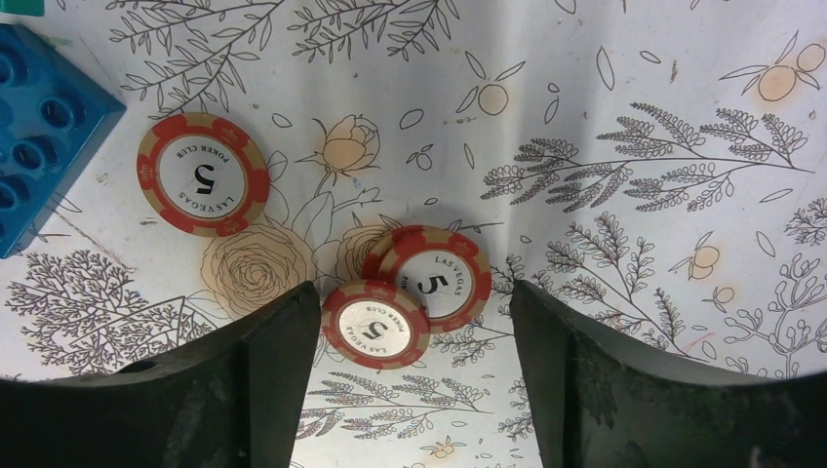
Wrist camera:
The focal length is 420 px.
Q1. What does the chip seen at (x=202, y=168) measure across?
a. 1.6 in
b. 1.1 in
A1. a

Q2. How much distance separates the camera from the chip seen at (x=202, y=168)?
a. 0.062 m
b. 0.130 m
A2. b

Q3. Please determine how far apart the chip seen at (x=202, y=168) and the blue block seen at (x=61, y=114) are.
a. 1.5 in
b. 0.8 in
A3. a

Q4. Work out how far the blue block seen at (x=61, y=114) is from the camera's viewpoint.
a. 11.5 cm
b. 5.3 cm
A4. a

